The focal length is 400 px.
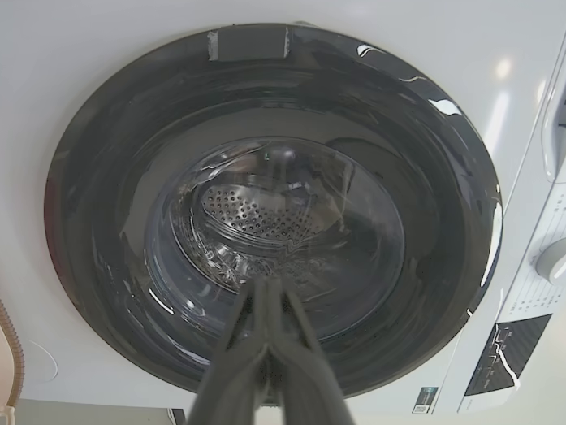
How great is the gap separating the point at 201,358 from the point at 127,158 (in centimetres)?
28.3

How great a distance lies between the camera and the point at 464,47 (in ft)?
1.060

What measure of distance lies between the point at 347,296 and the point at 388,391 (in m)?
0.180

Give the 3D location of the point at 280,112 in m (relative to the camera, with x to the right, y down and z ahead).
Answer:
(-0.003, -0.085, 0.339)

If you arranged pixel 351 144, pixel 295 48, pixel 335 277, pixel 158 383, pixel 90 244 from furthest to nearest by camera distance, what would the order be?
pixel 158 383 > pixel 335 277 > pixel 90 244 > pixel 351 144 > pixel 295 48

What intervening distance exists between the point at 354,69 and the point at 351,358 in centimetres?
35.1

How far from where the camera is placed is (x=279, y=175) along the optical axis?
0.420 m

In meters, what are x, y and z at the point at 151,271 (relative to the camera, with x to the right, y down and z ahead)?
(-0.157, 0.071, 0.463)

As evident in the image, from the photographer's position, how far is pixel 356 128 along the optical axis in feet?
1.118

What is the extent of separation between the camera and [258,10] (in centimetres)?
31.5

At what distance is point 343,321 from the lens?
1.643ft

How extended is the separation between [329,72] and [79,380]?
57.4cm

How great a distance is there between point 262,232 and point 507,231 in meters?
0.264

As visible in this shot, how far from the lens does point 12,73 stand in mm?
348

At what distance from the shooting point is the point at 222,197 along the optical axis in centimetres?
44.1

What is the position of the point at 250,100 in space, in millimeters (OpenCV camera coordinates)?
(-27, -93, 330)

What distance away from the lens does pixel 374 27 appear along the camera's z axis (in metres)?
0.318

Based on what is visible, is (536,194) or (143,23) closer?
(143,23)

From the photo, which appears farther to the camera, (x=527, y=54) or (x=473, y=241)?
(x=473, y=241)

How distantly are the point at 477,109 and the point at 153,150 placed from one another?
29.2cm

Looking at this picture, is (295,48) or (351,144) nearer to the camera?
(295,48)

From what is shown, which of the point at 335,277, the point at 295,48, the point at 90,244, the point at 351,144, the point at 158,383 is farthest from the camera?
the point at 158,383

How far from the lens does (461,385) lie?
55.6 cm
